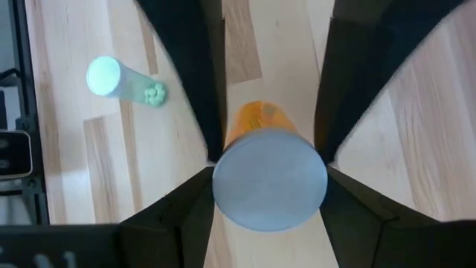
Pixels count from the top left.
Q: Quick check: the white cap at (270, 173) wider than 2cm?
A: Yep
